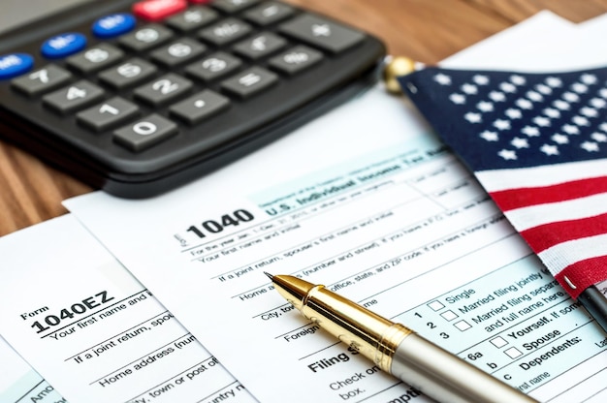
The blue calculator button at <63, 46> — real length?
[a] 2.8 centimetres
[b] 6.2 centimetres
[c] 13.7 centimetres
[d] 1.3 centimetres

d

